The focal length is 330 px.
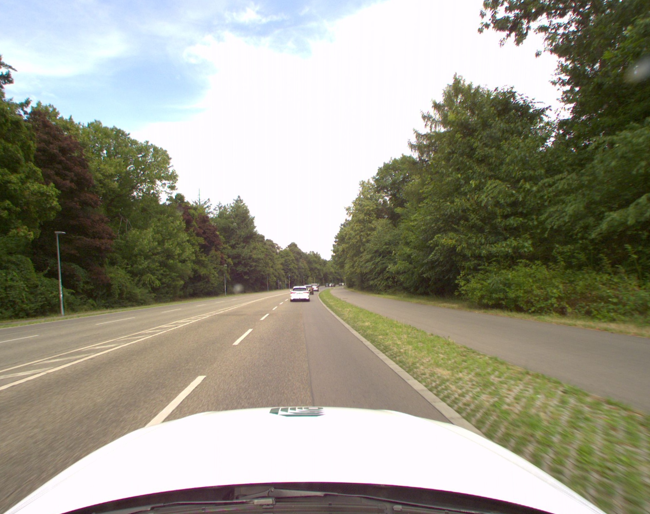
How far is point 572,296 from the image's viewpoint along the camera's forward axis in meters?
11.5

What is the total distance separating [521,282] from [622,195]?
3840mm

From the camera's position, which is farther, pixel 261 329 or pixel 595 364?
pixel 261 329

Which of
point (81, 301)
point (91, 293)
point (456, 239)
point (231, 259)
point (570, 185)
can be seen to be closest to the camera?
point (570, 185)

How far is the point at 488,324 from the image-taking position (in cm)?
1061

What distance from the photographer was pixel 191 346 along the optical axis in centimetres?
775

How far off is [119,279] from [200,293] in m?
21.9

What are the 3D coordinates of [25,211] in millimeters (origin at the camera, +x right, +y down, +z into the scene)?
(-18027, -2759, 18137)

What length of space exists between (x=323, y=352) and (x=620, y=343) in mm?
6046

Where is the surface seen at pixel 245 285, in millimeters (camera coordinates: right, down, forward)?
(-18636, 6488, 73973)

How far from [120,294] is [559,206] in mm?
31006

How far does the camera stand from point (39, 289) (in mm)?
18259

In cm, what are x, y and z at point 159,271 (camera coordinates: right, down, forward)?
(-1774, 150, 3320)

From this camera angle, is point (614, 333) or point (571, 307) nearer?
point (614, 333)

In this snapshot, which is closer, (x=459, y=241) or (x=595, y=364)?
(x=595, y=364)

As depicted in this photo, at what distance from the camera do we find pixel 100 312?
64.0ft

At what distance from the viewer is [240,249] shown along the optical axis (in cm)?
6540

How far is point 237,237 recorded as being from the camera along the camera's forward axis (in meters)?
66.8

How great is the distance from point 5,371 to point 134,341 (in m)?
3.27

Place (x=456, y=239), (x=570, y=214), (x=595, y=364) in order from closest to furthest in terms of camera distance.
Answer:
1. (x=595, y=364)
2. (x=570, y=214)
3. (x=456, y=239)

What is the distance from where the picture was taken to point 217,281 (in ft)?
172

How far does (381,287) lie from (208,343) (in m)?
30.6

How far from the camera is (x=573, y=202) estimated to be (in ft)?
39.0
